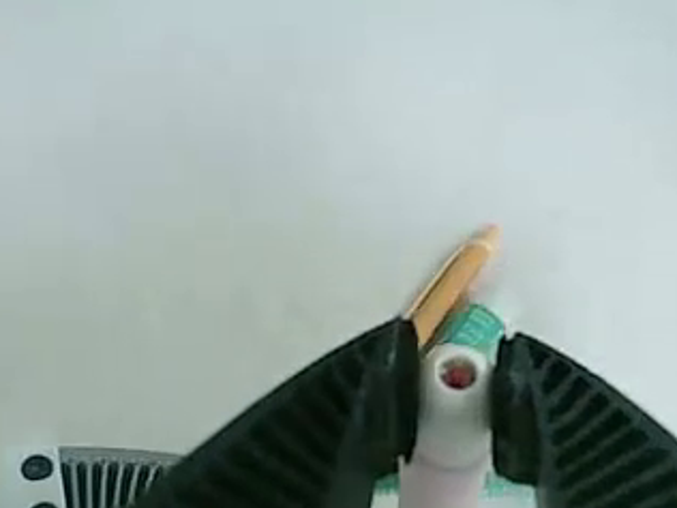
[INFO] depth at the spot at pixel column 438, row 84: 18.4 in
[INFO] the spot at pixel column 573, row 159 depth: 17.6 in
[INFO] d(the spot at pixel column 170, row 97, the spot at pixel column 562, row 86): 7.4 in
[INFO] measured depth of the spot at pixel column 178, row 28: 18.8 in
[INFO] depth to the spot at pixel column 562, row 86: 18.4 in
